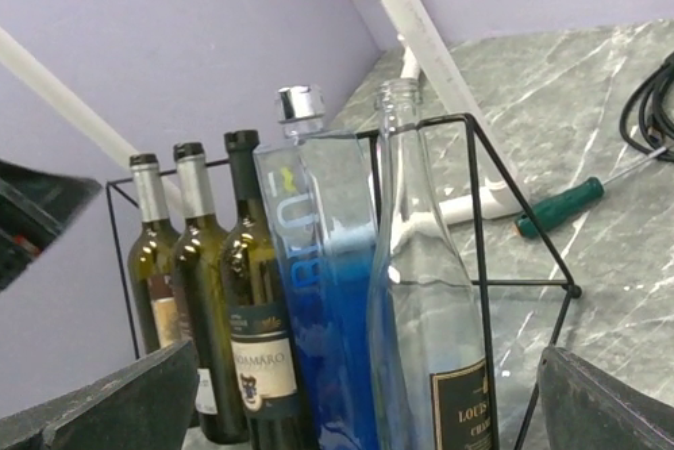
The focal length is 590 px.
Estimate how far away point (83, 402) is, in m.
0.101
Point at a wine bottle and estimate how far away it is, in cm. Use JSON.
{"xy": [199, 296], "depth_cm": 54.9}
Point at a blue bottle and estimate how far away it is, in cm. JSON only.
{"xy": [311, 168], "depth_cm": 42.2}
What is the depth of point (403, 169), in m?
0.383
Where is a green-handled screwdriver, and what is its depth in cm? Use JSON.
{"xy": [561, 206], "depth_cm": 54.7}
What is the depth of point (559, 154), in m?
0.613
